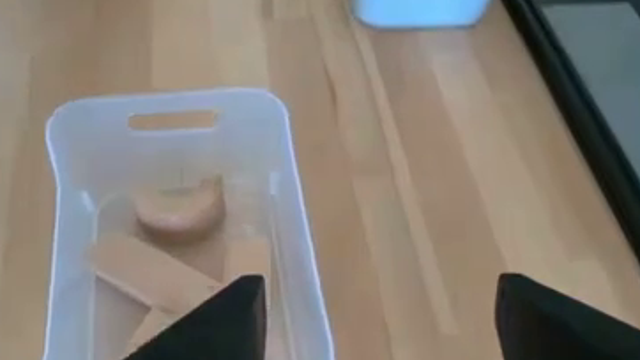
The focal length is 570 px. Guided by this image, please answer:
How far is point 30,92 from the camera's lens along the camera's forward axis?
0.45 m

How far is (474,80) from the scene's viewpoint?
0.51m

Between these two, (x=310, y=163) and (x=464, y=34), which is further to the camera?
(x=464, y=34)

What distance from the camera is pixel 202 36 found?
1.661ft

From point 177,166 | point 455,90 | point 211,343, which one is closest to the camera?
point 211,343

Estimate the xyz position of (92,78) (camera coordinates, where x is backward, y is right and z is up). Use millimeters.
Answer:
(-465, -181, 81)

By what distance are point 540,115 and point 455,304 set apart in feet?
0.66

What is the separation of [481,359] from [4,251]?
0.31 metres

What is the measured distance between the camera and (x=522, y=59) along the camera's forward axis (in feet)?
1.74

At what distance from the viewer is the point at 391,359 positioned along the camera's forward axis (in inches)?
13.77

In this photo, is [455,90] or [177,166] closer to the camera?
[177,166]

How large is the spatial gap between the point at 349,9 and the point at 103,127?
0.916 ft

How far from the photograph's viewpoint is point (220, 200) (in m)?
0.38

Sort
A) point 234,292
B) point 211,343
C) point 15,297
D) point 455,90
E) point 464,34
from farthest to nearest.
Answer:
point 464,34 → point 455,90 → point 15,297 → point 234,292 → point 211,343

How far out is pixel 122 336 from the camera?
1.115 ft

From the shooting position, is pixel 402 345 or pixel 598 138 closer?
pixel 402 345

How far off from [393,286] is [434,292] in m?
0.03

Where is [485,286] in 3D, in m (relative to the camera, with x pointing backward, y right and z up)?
(-0.387, 0.112, -0.073)

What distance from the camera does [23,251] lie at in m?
0.37

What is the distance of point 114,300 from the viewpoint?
1.159 ft

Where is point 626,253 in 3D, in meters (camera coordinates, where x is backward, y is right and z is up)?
(-0.413, 0.224, -0.054)

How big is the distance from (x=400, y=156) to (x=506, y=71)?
0.489 feet

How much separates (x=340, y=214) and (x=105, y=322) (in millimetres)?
170
